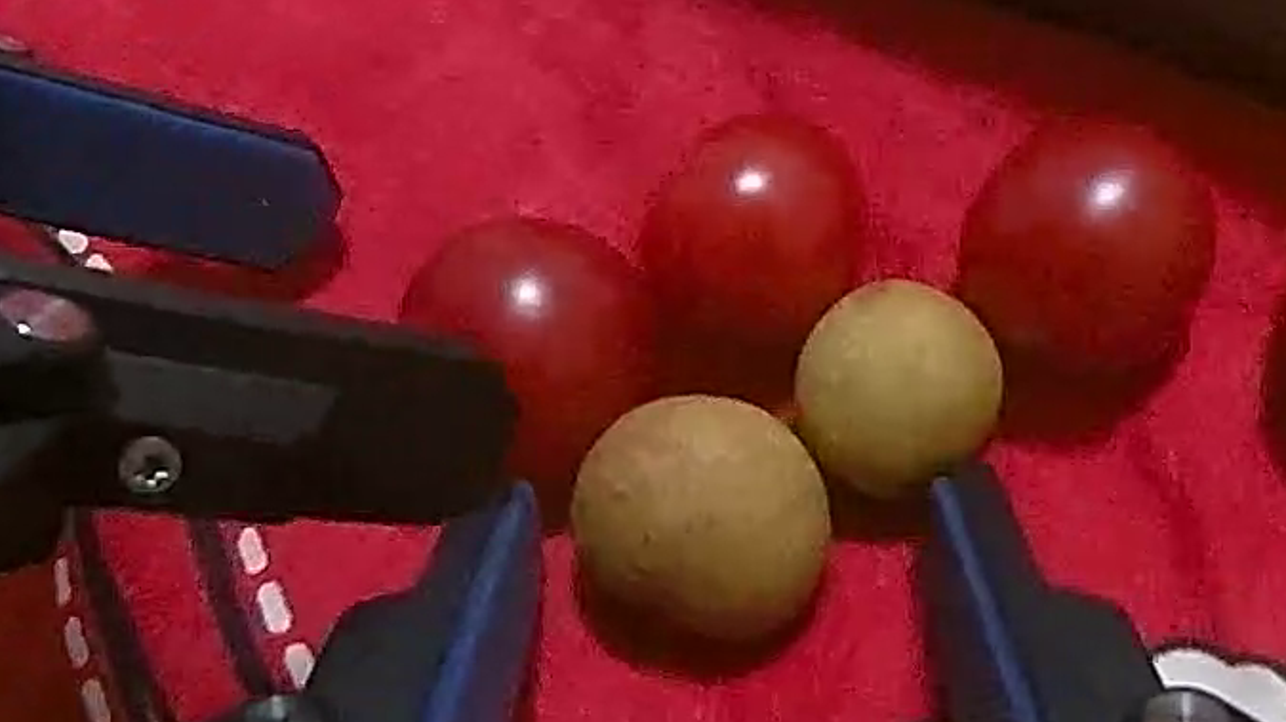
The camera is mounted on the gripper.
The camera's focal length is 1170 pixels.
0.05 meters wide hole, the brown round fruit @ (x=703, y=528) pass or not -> Yes
